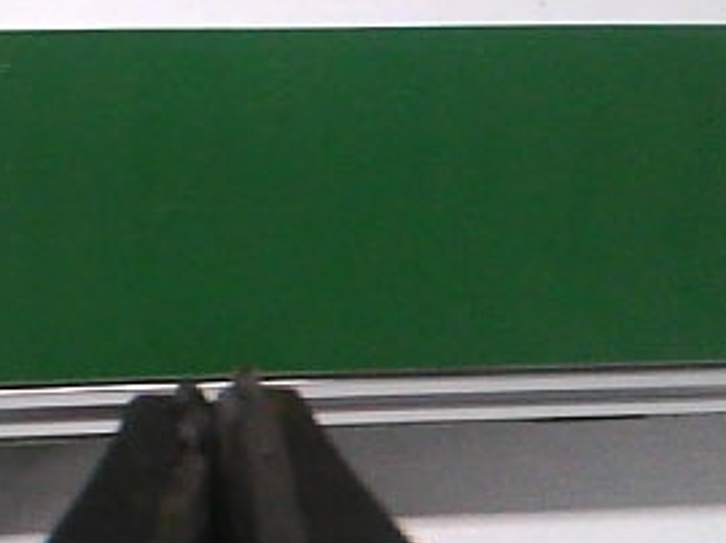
Input: I'd like the distance from the camera to the spot at (377, 396).
Output: 362 millimeters
Input: What's the straight distance from the spot at (168, 401) over to the spot at (426, 92)?
Output: 334 millimeters
Input: Give me the direct distance from the spot at (377, 396) to the spot at (512, 251).
Output: 67 millimeters
Input: Find the real distance, not the image one, between the spot at (447, 197) and the spot at (689, 237).
Output: 73 millimeters
